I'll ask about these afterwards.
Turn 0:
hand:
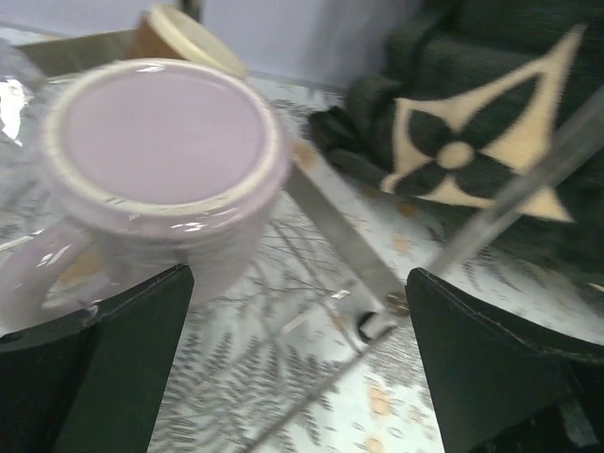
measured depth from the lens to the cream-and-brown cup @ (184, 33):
0.190 metres.
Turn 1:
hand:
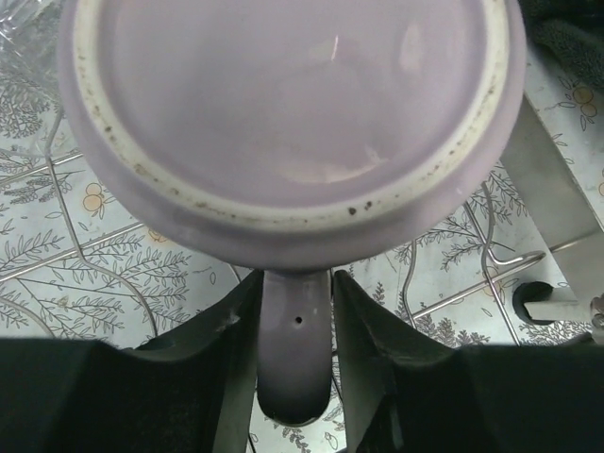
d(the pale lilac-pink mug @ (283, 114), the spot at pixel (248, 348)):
0.061 metres.
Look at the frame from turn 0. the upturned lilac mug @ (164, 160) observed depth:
0.139 metres.
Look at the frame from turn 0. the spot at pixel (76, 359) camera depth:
0.079 metres.
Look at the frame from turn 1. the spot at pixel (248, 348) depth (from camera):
0.098 metres.
